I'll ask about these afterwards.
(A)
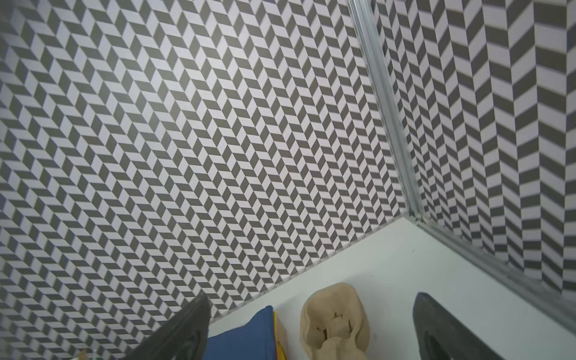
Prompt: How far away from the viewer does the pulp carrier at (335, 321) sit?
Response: about 0.340m

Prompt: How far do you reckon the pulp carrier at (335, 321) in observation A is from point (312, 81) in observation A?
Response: about 0.465m

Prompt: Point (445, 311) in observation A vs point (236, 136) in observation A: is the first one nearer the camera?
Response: yes

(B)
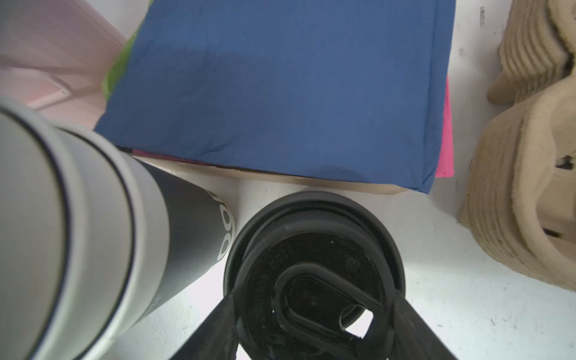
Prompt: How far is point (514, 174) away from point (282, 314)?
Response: about 0.138m

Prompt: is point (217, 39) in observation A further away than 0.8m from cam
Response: no

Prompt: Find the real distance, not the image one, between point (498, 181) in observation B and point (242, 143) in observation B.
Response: about 0.152m

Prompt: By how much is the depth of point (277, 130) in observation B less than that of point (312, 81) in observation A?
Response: 0.348m

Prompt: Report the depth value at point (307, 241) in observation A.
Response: about 0.565m

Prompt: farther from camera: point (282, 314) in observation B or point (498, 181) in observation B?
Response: point (498, 181) in observation B

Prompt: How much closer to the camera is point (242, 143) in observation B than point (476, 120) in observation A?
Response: 0.182m

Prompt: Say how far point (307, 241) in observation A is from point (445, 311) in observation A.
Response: about 0.500m

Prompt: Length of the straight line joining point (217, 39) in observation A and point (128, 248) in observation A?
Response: about 0.499m

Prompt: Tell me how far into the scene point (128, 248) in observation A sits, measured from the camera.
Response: about 0.489m

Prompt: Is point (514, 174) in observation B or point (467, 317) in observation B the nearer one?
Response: point (514, 174) in observation B

